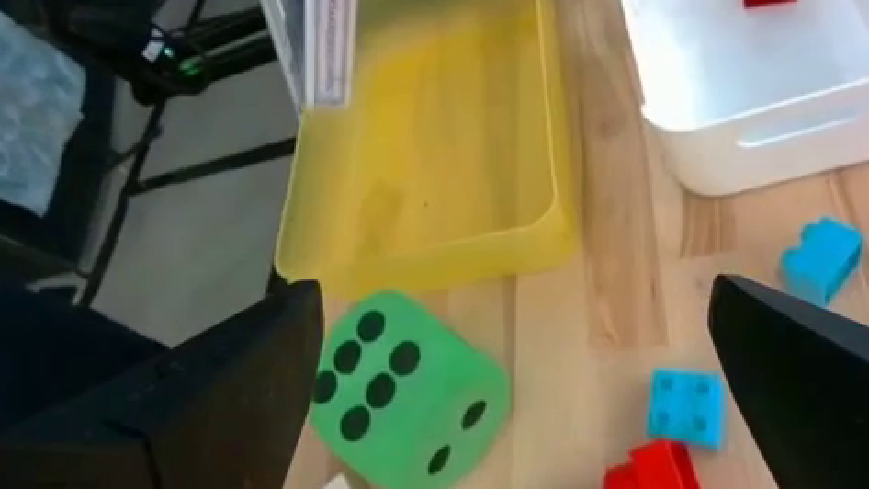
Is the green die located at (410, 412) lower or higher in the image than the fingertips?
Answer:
Lower.
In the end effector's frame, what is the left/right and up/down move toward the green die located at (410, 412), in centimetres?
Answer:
4.0 left and 12.9 down
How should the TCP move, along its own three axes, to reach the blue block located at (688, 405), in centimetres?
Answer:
8.9 right, 12.8 down and 13.3 forward
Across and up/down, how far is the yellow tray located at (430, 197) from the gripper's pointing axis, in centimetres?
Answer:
4.2 left and 8.9 down
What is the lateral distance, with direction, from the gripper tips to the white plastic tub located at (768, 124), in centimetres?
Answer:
12.6 right
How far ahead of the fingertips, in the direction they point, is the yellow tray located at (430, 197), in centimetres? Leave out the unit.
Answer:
31.4
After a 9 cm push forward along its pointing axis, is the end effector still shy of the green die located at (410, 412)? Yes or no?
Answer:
Yes.
